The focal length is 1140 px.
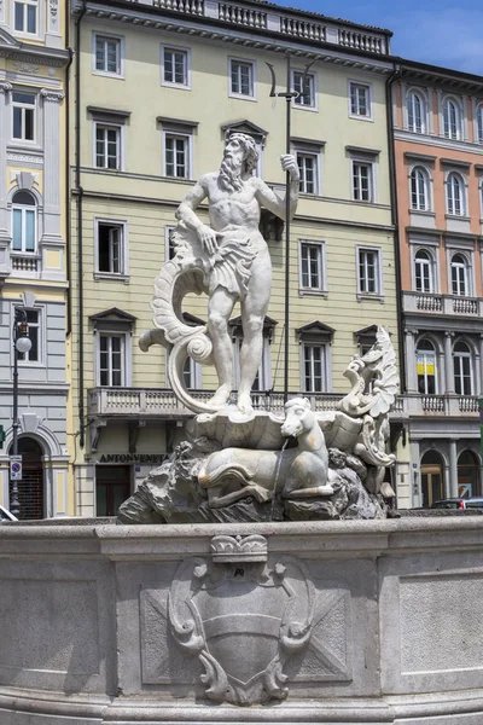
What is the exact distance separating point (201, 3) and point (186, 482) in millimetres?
32425

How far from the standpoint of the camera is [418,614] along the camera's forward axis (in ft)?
22.1

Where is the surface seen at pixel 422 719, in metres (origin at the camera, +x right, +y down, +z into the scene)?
(1.03, 2.04, 6.50)

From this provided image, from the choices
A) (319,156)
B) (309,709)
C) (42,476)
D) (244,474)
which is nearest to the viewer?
(309,709)

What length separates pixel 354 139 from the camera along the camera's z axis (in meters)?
40.8

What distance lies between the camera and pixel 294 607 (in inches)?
261

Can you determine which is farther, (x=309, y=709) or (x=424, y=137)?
(x=424, y=137)

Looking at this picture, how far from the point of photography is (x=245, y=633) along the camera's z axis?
6570 mm

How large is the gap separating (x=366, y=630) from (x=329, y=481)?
142 cm

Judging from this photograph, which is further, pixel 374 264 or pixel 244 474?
pixel 374 264

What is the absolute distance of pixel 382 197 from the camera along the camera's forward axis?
41.3 metres

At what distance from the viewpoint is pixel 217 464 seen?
7762 millimetres

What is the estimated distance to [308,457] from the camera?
7.57 metres

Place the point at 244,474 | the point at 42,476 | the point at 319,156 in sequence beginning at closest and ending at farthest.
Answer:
1. the point at 244,474
2. the point at 42,476
3. the point at 319,156

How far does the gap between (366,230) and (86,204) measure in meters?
10.9

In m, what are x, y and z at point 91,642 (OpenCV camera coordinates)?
(-0.91, 1.70, 6.92)

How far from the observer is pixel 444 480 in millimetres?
40406

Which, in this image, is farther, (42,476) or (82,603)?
(42,476)

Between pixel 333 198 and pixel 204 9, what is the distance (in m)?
7.84

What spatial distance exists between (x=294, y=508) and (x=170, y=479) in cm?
101

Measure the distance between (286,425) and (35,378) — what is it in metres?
26.4

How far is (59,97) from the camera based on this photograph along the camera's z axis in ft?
114

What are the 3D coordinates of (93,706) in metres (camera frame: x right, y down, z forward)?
(-0.88, 2.04, 6.75)
